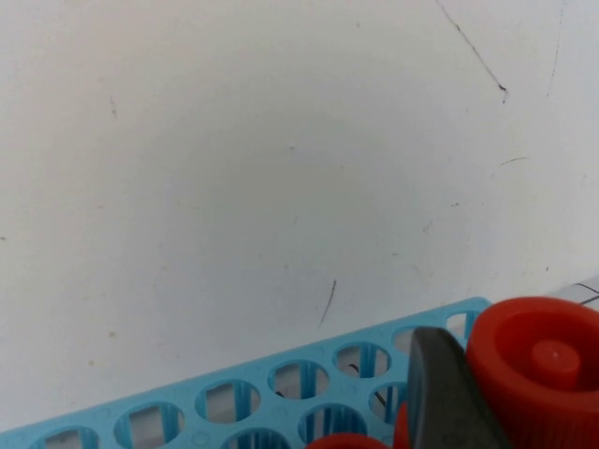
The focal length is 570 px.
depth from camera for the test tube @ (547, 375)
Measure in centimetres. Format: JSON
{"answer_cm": 10.0}
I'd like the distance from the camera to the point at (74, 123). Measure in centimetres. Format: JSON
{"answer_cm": 22.8}
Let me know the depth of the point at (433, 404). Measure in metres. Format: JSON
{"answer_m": 0.083}
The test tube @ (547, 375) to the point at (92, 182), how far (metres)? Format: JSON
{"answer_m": 0.197}
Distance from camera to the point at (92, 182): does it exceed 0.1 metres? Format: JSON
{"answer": true}
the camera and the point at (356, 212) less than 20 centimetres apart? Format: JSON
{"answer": false}
